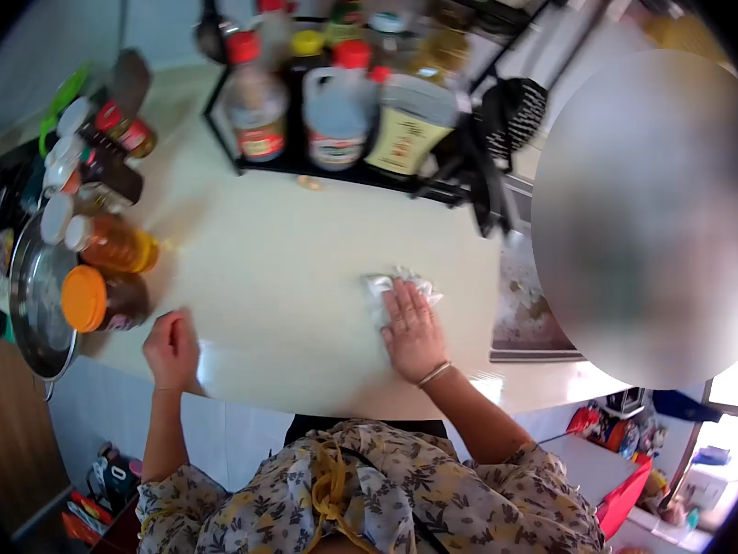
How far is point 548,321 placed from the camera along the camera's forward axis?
0.70 meters

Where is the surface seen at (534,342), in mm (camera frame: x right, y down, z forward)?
(464, 178, 681)

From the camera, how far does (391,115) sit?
0.26 meters

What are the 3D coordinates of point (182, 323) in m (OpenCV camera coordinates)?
(-0.278, 0.068, 0.354)

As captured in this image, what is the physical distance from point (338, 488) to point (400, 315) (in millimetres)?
265

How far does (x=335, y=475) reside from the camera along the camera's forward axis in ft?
0.66

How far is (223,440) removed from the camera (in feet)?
3.64

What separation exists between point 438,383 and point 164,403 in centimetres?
40.1

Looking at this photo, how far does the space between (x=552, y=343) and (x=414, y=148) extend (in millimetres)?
719

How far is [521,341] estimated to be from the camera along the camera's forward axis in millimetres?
673

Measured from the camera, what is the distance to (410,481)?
19.5cm

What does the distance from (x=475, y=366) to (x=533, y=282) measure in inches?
14.89

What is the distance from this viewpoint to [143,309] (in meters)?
0.35

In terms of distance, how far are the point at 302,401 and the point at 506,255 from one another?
1.945ft

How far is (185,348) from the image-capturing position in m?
0.35

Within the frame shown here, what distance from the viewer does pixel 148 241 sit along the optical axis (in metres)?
0.35

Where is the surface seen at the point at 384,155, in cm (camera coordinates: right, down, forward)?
(2.0, -16.0, 34.7)

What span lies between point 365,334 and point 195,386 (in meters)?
0.28
